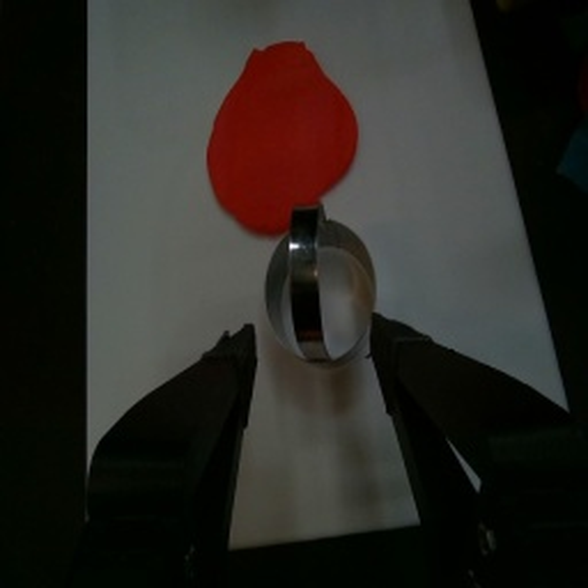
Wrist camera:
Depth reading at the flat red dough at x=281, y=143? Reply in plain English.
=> Roughly 0.232 meters.
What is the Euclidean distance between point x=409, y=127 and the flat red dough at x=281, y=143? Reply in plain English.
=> Roughly 0.082 meters.
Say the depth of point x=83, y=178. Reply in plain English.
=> 0.277 meters from the camera.
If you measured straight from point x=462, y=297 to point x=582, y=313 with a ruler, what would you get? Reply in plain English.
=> I get 0.058 meters.
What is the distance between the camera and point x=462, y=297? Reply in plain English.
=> Looks like 0.201 meters.
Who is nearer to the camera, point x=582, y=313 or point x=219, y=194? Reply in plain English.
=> Pretty sure it's point x=582, y=313.
